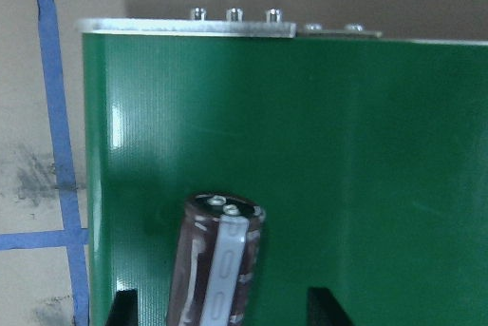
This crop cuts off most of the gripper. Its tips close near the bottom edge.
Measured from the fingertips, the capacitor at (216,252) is 0.022m away.
